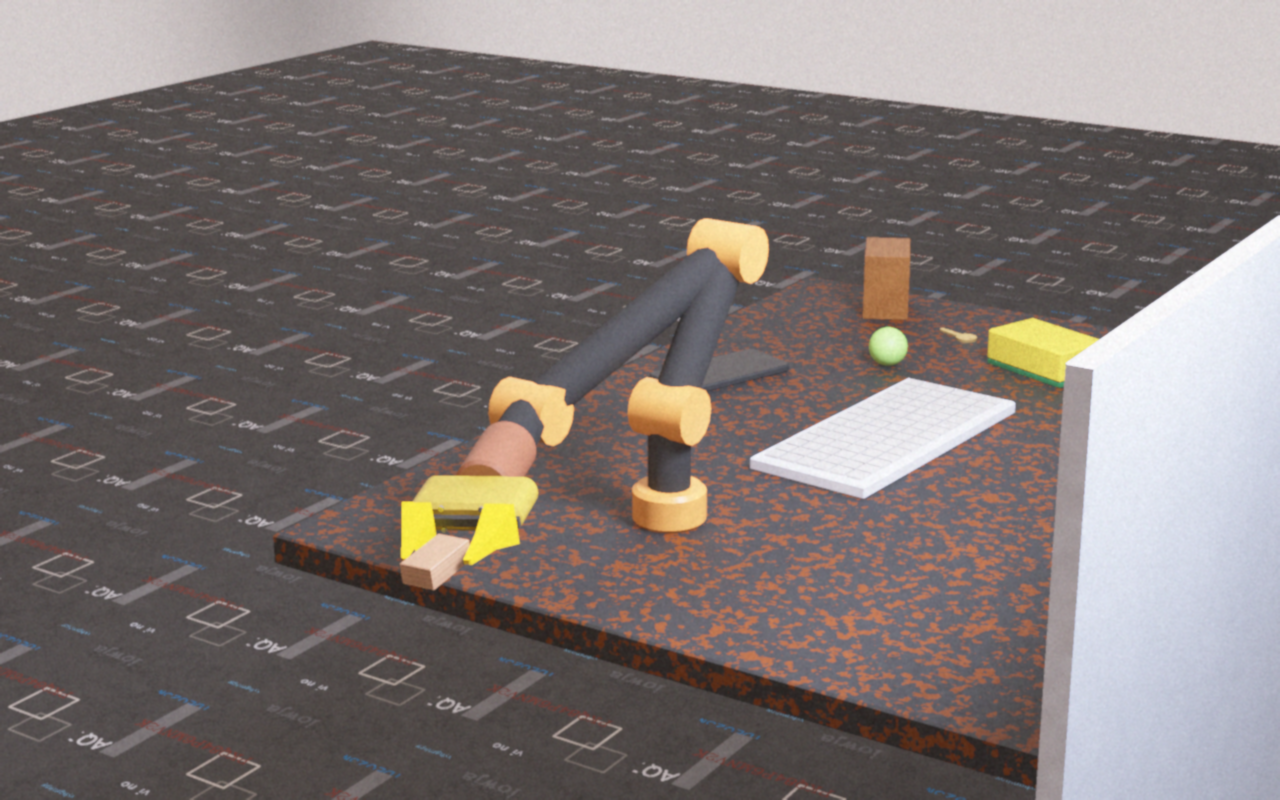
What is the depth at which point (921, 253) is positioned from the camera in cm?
528.2

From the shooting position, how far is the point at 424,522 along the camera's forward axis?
164.6 cm

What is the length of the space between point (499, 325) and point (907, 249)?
2311mm

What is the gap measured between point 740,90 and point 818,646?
5855 millimetres

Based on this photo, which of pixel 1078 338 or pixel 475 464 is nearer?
pixel 475 464

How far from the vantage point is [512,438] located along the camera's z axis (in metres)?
1.748

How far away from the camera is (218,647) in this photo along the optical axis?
315.6cm

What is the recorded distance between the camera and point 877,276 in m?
2.472

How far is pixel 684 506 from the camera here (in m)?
1.862

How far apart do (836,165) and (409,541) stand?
4.737 metres

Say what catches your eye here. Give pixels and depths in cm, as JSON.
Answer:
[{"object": "ball", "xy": [888, 346], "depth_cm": 229.8}, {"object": "keyboard", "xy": [882, 437], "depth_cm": 205.7}]

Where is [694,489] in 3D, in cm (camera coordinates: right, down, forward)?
(5.0, 8.2, 187.9)

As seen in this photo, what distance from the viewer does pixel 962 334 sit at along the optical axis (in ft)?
7.941

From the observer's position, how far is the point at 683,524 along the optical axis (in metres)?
1.868

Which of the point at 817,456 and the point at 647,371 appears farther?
the point at 647,371

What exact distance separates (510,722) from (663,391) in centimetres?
119.3

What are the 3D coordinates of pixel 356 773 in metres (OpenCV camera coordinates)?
(-0.385, 0.507, 2.792)

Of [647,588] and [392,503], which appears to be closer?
[647,588]
